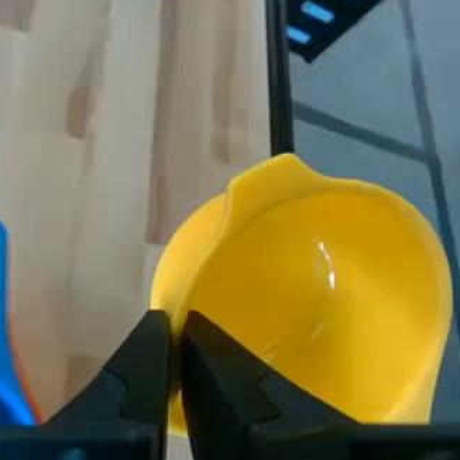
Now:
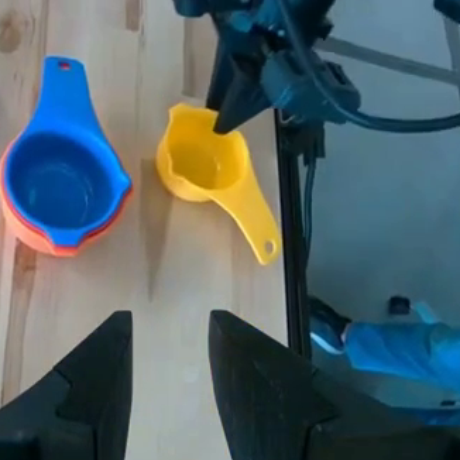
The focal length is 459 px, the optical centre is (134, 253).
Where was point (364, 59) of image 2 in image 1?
[339, 132]
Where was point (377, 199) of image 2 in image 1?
hidden
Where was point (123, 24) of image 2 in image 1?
[62, 128]
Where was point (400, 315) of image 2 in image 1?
hidden
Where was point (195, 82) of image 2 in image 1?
[165, 220]
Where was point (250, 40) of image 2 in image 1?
hidden
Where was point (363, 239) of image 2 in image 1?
hidden
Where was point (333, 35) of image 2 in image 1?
[310, 106]
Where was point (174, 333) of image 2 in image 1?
out of view
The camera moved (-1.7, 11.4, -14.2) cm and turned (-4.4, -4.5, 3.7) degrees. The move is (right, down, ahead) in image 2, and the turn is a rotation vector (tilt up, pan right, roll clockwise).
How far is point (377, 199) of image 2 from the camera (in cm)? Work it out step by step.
Same point in image 1: hidden, so can't triangulate
Estimated depth ≈ 157.1 cm
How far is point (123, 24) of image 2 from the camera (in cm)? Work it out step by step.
Same point in image 1: (62, 128)
Lens distortion: small
Without the rotation = (62, 128) rotated by (4.4, 4.5, -3.7) degrees = (88, 95)
Parallax in y = 95 − 24 = 71 px
Pixels from centre = 95 − 253 = -158 px
Depth = (focal length × move down − pixels from centre × move ahead) ÷ parallax = (459 × 11.4 − (-158) × (-14.2)) ÷ 71 = (5232.6 − 2243.6) ÷ 71 = 2989 ÷ 71 = 42.1 cm
